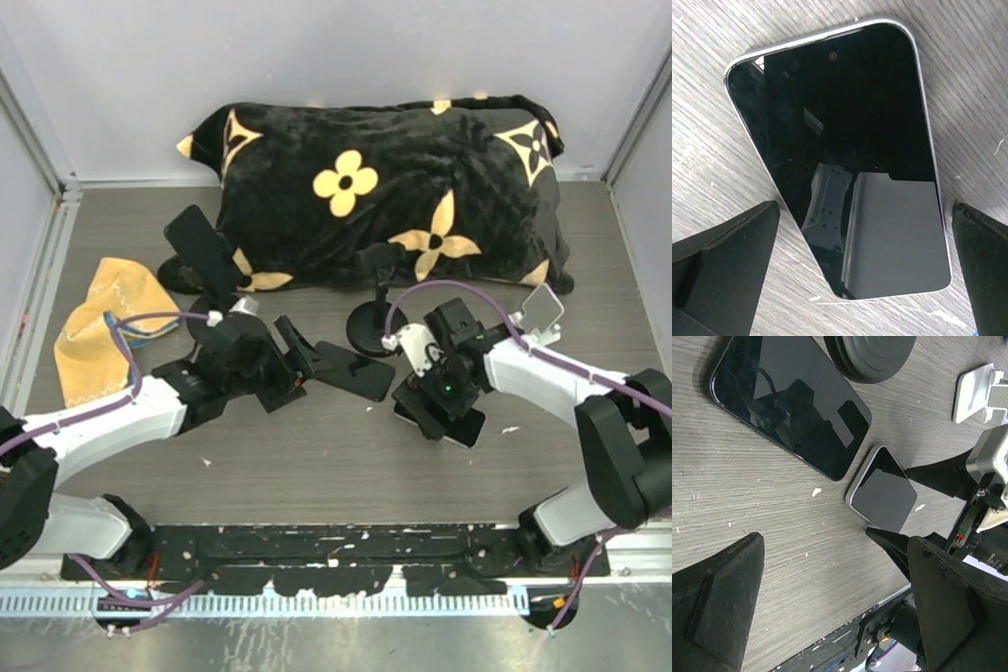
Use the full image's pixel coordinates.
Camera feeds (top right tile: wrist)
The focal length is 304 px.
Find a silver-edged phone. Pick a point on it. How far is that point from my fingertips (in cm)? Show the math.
Where the fingertips would meet: at (862, 208), depth ≈ 14.9 cm
Silver-edged phone: at (848, 161), depth ≈ 12.8 cm
Forward = object depth - fingertip depth = 12.8 - 14.9 = -2.1 cm
Right of the fingertips ≈ -0.5 cm
Down from the fingertips ≈ -2.2 cm
Straight-line distance = √(forward² + right² + down²) = √((-2.1)² + (-0.5)² + (-2.2)²) = 3.1 cm
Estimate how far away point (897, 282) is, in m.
0.172
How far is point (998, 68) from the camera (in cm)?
11.2
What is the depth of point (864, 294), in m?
0.179
